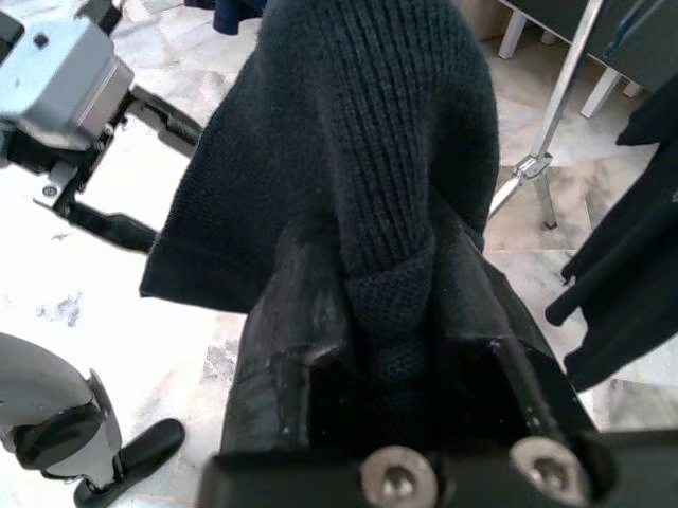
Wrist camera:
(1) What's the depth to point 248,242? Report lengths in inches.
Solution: Around 4.5in.
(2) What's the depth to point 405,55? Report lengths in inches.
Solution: Around 2.3in.
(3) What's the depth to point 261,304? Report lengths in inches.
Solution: Around 2.6in.
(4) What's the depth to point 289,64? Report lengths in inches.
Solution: Around 2.7in.
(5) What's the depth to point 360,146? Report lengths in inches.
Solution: Around 2.4in.
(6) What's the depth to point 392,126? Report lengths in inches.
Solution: Around 2.4in.
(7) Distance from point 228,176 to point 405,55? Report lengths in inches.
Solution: Around 2.2in.
